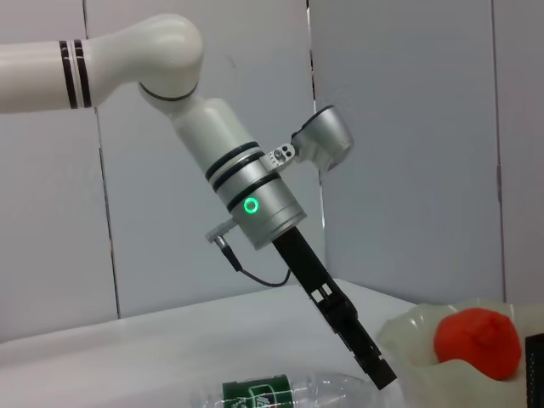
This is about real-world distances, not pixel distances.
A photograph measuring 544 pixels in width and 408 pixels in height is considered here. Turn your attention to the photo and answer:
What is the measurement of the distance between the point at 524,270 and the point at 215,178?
41.8 centimetres

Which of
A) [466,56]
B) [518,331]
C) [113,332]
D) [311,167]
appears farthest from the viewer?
[311,167]

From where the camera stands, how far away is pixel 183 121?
0.45m

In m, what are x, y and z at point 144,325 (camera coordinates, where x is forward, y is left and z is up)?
(0.816, 0.209, -0.189)

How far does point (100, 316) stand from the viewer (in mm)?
871

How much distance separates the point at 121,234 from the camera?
878 millimetres

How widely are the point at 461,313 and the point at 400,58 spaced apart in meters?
0.41

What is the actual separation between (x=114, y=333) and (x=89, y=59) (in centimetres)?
50.3

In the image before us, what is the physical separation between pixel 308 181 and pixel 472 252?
0.39 meters

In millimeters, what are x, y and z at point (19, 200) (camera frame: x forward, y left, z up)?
(812, 404, 8)

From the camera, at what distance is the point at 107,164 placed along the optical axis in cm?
86.1

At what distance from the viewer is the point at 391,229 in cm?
85.1

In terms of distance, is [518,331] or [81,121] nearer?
[518,331]

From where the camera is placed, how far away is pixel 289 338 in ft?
2.30

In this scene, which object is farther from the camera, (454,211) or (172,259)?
(172,259)

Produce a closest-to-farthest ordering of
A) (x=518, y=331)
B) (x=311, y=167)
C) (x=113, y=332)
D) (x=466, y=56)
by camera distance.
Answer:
(x=518, y=331) → (x=466, y=56) → (x=113, y=332) → (x=311, y=167)

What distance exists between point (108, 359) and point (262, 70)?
0.56 meters

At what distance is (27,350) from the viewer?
74.4 cm

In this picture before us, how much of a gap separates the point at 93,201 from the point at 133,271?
0.455ft

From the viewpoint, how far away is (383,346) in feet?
1.70

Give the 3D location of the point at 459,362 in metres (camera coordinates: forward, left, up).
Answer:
(0.428, -0.150, -0.130)

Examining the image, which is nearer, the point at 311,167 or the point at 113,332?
the point at 113,332

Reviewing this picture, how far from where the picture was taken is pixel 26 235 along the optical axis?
0.82 metres
